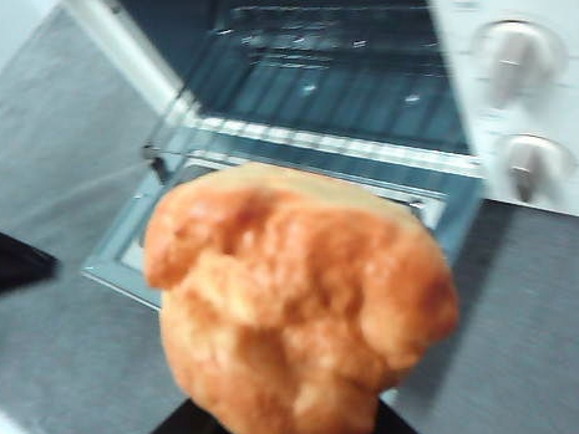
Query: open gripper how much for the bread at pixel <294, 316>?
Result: 4.6 cm.
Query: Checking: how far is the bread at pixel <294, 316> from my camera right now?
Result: 8.0 cm.
